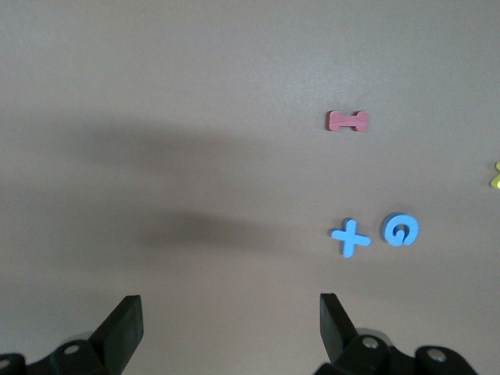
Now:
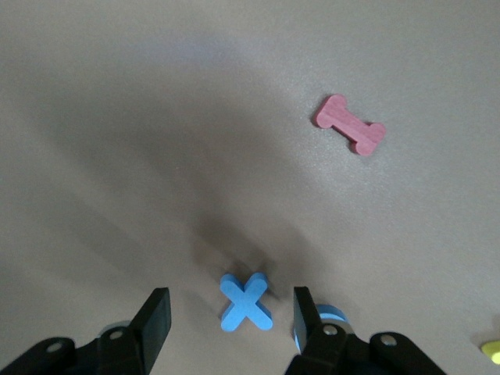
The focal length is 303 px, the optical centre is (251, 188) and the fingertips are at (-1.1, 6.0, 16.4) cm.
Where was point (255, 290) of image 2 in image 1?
[351, 227]
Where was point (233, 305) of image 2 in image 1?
[344, 242]
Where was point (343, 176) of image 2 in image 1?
[359, 145]
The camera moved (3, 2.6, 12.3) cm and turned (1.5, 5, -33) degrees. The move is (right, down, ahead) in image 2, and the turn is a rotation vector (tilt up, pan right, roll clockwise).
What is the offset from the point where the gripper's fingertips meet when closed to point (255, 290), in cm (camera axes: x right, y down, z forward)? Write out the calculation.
In image 1: (351, 227)
Lens distortion: small
Corrected for the turn = (351, 227) rotated by (-1.5, -5, 33) degrees = (286, 274)
Disparity in x = 286 - 255 = 31 px
Pixels from centre = 286 - 251 = 35 px
Depth = (focal length × move right - pixels from centre × move ahead) / disparity = (303 × 3 - 35 × 12.3) / 31 = (909 - 430.5) / 31 = 478.5 / 31 = 15.4 cm
Right of the camera = (x - centre x) × depth / focal length = (255 - 251) × 15.4 / 303 = 0.2 cm
Down from the camera = (y - centre y) × depth / focal length = (290 - 188) × 15.4 / 303 = 5.2 cm
From the fingertips = (right, down, depth) - fingertips = (0.2, 5.2, 15.4) - (-1.1, 6.0, 16.4) = (1.3, -0.8, -1.0) cm
Between the fingers? yes
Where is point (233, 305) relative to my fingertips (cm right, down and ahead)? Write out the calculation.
In image 1: (344, 242)
Lens distortion: small
Corrected for the turn = (344, 242) rotated by (-1.5, -5, 33) degrees = (272, 283)
Disparity in x = 272 - 233 = 39 px
Pixels from centre = 272 - 251 = 21 px
Depth = (focal length × move right - pixels from centre × move ahead) / disparity = (303 × 3 - 21 × 12.3) / 39 = (909 - 258.3) / 39 = 650.7 / 39 = 16.7 cm
Right of the camera = (x - centre x) × depth / focal length = (233 - 251) × 16.7 / 303 = -1.0 cm
Down from the camera = (y - centre y) × depth / focal length = (305 - 188) × 16.7 / 303 = 6.4 cm
From the fingertips = (right, down, depth) - fingertips = (-1.0, 6.4, 16.7) - (-1.1, 6.0, 16.4) = (0.1, 0.4, 0.3) cm
Between the fingers? yes
